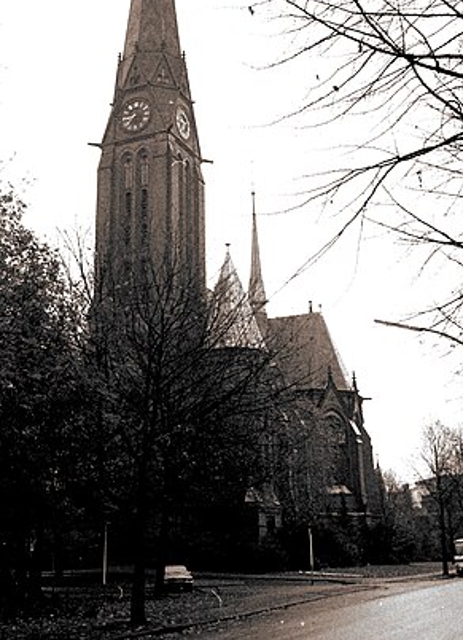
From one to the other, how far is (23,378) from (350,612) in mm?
11895

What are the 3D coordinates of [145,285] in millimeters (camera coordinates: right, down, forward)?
(-2533, -1012, 24732)

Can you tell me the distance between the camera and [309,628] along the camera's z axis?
20373mm

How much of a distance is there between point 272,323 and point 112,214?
2657cm

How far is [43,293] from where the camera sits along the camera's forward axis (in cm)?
2135

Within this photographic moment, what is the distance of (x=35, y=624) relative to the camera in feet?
68.4

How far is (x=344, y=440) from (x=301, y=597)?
41.9 metres

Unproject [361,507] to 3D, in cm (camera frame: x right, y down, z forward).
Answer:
(1053, 1505, 6963)

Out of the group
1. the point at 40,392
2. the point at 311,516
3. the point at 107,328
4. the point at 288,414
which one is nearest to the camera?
the point at 40,392

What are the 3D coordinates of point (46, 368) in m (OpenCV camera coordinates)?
(-4.42, 1.15, 20.22)

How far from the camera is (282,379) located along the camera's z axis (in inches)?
1263

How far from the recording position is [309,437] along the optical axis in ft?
178

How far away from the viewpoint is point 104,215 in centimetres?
6472

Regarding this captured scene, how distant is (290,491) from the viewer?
54.8 meters

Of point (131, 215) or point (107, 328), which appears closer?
point (107, 328)

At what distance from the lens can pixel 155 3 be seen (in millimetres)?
67781

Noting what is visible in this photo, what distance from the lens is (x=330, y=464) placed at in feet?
210

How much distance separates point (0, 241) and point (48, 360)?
3.16m

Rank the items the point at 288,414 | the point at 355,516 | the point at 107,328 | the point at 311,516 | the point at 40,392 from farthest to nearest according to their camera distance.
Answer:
the point at 355,516 > the point at 311,516 > the point at 288,414 > the point at 107,328 > the point at 40,392

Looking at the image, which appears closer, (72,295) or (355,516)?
(72,295)

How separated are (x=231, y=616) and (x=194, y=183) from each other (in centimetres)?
4782

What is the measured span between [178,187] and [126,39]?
15878 mm
